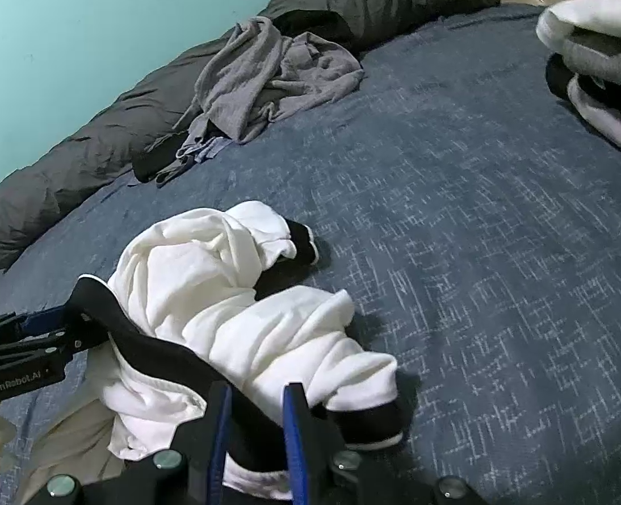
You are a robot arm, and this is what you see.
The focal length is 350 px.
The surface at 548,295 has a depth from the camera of 0.153 metres.
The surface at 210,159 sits 0.582 metres from the camera.
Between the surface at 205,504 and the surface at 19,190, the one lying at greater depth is the surface at 19,190.
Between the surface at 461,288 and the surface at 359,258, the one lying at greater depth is the surface at 359,258.
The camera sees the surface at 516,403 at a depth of 0.124 metres.
